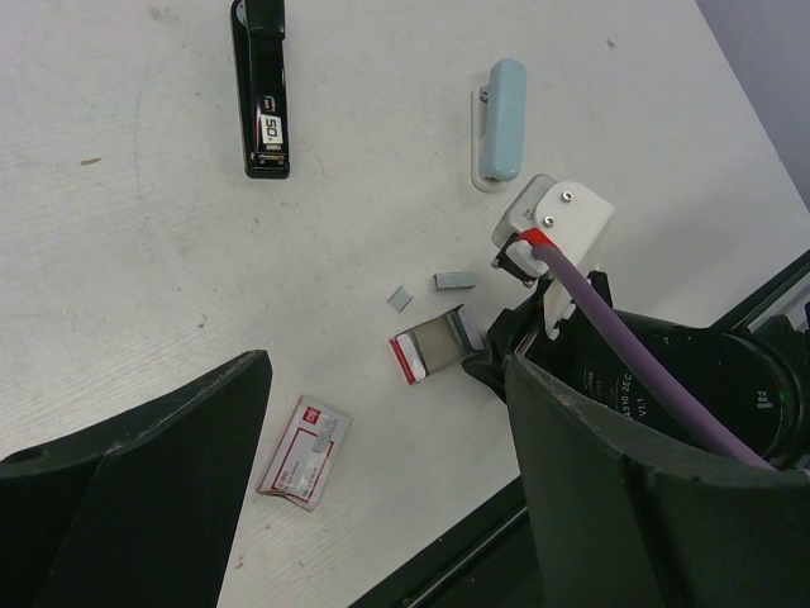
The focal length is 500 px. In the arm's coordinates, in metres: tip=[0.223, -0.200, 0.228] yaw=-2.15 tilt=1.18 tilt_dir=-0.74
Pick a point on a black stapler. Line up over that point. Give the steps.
Black stapler: pixel (257, 19)
Spot straight below the gripper: (283, 408)
Gap right in the picture ≈ -0.047 m
Gap up in the picture ≈ 0.253 m
Picture right, in the arm's axes = (cos(yaw), sin(yaw)) = (cos(-2.15), sin(-2.15)) = (-0.547, -0.837)
Picture up, in the arm's axes = (-sin(yaw), cos(yaw)) = (0.837, -0.547)
Move = gap right * picture right + gap up * picture up = -0.047 * (-0.547, -0.837) + 0.253 * (0.837, -0.547) = (0.237, -0.099) m
Target = tip + move = (0.223, -0.200) + (0.237, -0.099) = (0.460, -0.299) m
Length of the move = sqrt(0.237^2 + (-0.099)^2) = 0.257 m
Lined up already (within 0.02 m)? 0.257 >= 0.02, so no
